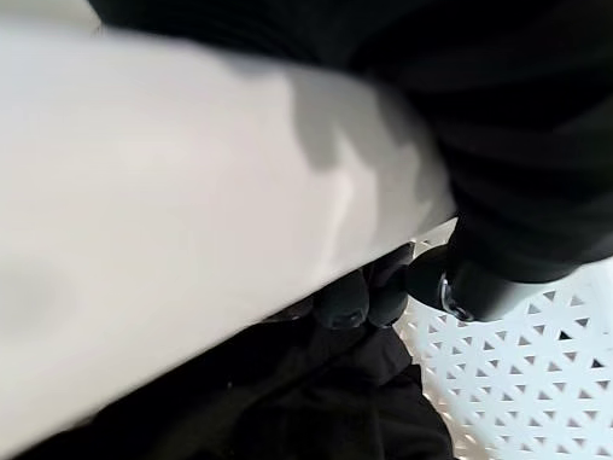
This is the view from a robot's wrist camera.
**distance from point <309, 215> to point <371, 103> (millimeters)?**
approx. 21 millimeters

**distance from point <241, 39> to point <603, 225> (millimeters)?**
approx. 65 millimeters

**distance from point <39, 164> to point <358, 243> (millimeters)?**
approx. 49 millimeters

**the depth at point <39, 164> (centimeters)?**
approx. 4.4 centimeters

